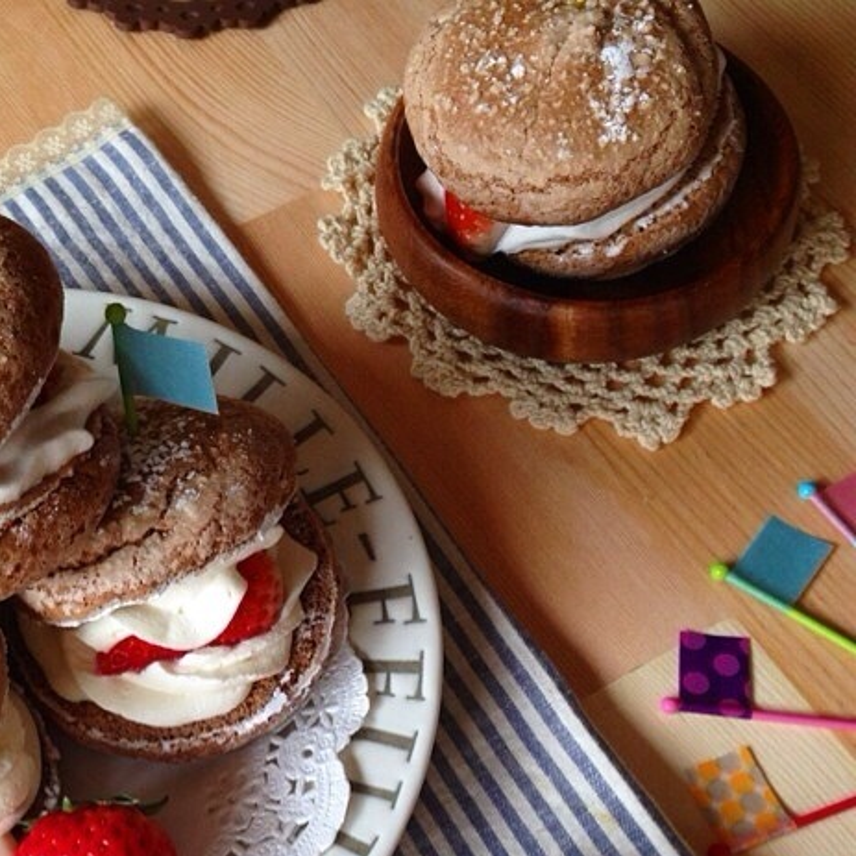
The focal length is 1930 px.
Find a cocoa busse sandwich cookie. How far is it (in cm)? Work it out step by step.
Location: (189, 592)
Edge pixels: (111, 751), (270, 415)
Apparent span = sqrt((270 - 111)^2 + (751 - 415)^2) = 372 px
Real span ≈ 7.8 cm
Depth = focal length * real span / apparent span = 1930 * 7.8 / 372 = 40.5 cm
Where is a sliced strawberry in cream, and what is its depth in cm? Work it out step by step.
Location: (233, 633)
Edge pixels: (98, 673), (283, 585)
Apparent span = sqrt((283 - 98)^2 + (673 - 585)^2) = 205 px
Real span ≈ 4.3 cm
Depth = focal length * real span / apparent span = 1930 * 4.3 / 205 = 40.5 cm
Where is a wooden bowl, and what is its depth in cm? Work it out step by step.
Location: (623, 300)
Edge pixels: (409, 281), (794, 226)
Apparent span = sqrt((794 - 409)^2 + (281 - 226)^2) = 389 px
Real span ≈ 8.8 cm
Depth = focal length * real span / apparent span = 1930 * 8.8 / 389 = 43.7 cm
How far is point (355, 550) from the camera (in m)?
0.435
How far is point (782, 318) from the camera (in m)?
0.460
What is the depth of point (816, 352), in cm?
46.2
